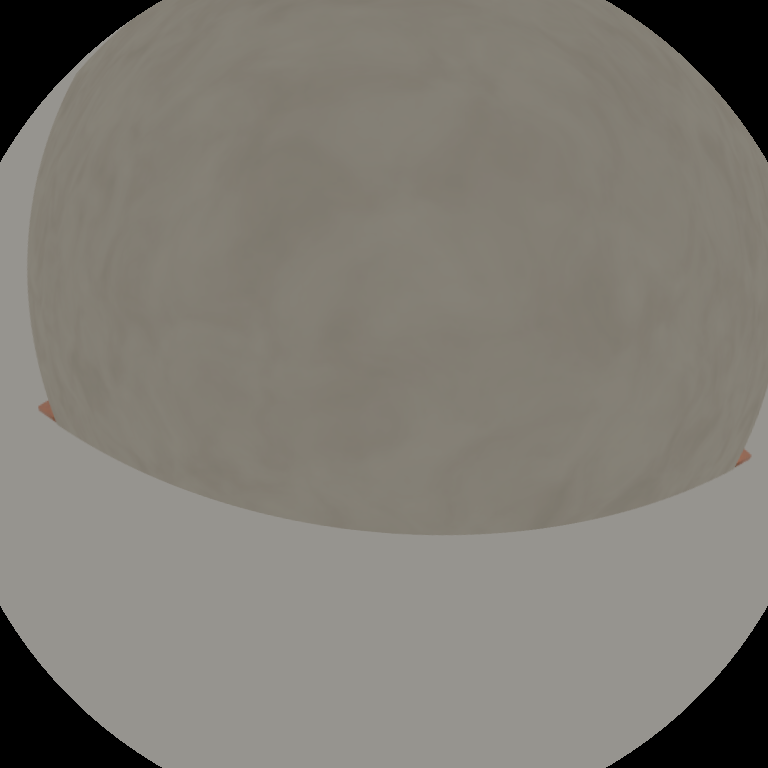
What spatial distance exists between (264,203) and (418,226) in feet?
1.241

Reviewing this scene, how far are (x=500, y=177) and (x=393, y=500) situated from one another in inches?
37.70

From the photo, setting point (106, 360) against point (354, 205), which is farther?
point (106, 360)

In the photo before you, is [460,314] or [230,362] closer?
[460,314]

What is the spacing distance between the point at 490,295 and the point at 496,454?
44.9 cm

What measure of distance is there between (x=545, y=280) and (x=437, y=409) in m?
0.428

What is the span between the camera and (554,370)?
61.1 cm

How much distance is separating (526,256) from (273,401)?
0.752 m

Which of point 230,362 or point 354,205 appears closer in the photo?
point 354,205

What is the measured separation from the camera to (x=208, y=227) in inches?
20.56

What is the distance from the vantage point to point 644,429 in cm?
65.7

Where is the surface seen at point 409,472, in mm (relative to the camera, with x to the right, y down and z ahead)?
(75, 262, 760)

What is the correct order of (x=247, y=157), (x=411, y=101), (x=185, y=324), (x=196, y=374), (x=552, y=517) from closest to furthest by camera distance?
(x=411, y=101)
(x=247, y=157)
(x=185, y=324)
(x=196, y=374)
(x=552, y=517)

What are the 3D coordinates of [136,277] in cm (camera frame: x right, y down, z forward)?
(-83.4, -35.9, 57.3)

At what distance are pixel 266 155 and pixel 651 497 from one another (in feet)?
6.831

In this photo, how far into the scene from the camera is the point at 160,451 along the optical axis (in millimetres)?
848

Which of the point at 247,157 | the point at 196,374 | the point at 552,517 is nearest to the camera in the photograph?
the point at 247,157

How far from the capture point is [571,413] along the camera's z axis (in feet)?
2.145

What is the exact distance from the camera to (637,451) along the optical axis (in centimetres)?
69.4

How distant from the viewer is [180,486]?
36.18 inches

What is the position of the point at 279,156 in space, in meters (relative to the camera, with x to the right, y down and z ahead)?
(-0.256, -0.557, 0.451)

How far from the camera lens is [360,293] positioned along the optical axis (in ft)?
1.901

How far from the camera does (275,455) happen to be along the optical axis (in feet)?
2.543
